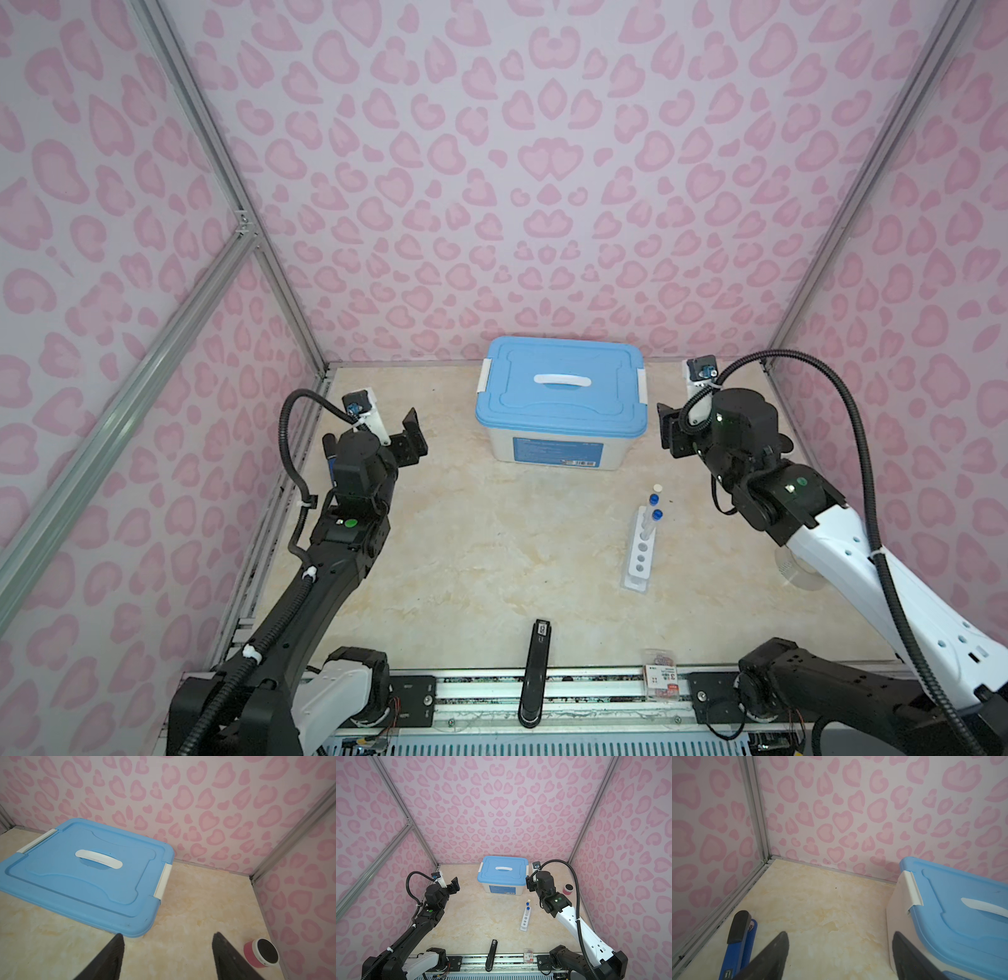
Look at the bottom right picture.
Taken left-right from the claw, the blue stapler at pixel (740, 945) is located 19.0 cm to the left.
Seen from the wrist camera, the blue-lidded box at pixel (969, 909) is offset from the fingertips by 25.2 cm to the right.
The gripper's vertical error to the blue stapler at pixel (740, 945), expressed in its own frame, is 15.3 cm down.
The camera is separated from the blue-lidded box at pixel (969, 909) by 24.2 cm.
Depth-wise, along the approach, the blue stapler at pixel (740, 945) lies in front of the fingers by 9.7 cm.
